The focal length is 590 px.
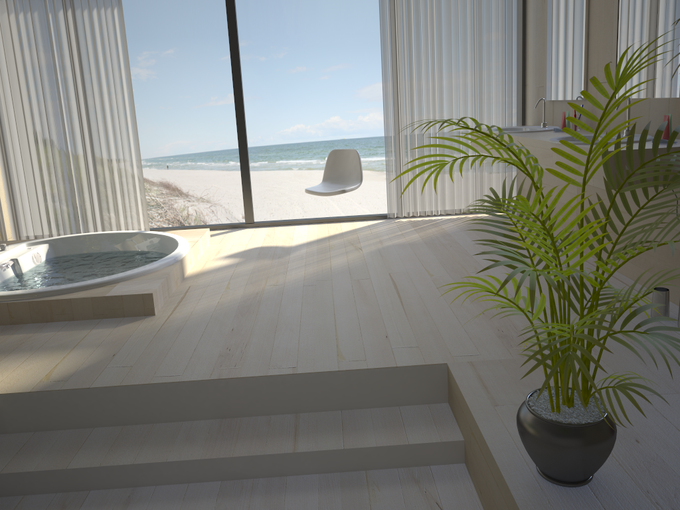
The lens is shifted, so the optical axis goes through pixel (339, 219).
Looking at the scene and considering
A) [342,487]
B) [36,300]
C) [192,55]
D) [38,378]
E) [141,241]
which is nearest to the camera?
[342,487]

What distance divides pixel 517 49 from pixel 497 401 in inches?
145

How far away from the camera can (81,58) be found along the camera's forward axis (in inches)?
190

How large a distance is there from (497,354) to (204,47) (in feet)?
44.7

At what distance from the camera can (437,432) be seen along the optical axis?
2190mm

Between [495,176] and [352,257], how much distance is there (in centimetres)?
180

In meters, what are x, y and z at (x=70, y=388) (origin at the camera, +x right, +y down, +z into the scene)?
(-1.08, 0.67, 2.34)

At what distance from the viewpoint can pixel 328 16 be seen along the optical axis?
14741 millimetres

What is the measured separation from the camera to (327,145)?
15.4 meters

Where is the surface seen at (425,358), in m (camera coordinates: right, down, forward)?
(0.35, 0.57, 2.42)

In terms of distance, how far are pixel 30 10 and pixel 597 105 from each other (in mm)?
4804

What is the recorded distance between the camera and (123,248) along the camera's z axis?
458 centimetres

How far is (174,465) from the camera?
211 cm

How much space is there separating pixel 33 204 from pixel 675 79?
191 inches

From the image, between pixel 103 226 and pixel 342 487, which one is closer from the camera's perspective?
pixel 342 487

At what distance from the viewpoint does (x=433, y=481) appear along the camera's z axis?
206 centimetres

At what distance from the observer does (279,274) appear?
12.3ft

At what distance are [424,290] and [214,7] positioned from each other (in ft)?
42.5

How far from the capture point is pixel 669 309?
2796 millimetres

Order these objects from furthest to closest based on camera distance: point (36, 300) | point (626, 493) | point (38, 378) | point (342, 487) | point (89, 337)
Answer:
point (36, 300) → point (89, 337) → point (38, 378) → point (342, 487) → point (626, 493)

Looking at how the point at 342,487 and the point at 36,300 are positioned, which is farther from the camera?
the point at 36,300

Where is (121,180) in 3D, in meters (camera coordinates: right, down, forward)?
(-1.86, -0.34, 5.03)

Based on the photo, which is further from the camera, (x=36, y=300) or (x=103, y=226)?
(x=103, y=226)
